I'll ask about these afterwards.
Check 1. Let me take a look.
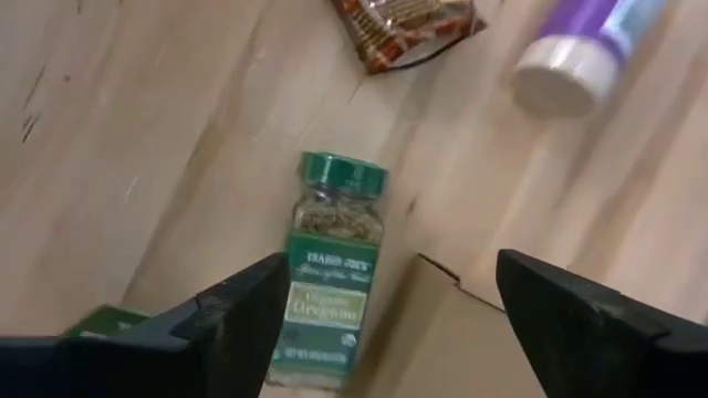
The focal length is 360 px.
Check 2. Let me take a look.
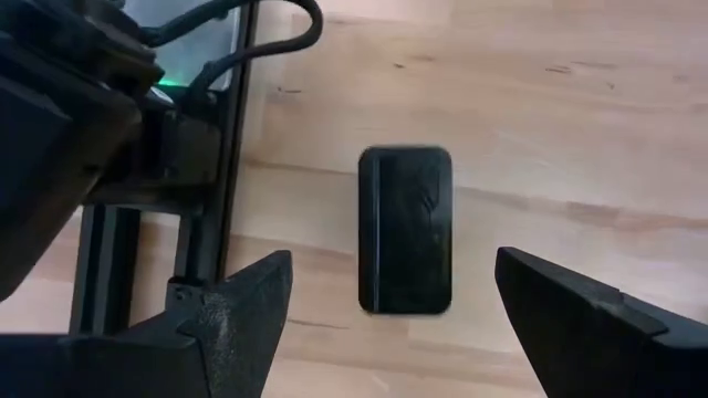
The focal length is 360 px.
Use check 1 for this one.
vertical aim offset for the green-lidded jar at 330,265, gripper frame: 2.7 centimetres down.
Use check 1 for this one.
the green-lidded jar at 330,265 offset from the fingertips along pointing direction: 4.5 centimetres.
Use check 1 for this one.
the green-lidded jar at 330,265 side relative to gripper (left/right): Left.
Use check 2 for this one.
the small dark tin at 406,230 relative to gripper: 0.7 centimetres to the right / 0.5 centimetres up / 1.3 centimetres forward.
